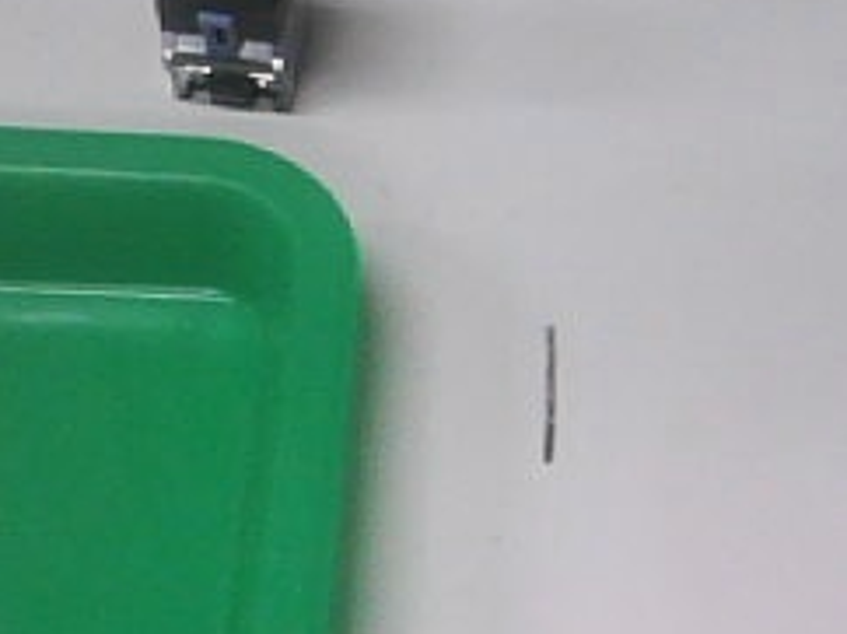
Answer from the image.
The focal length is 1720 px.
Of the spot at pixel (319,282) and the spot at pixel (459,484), the spot at pixel (319,282) is higher.
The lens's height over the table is 333 mm.
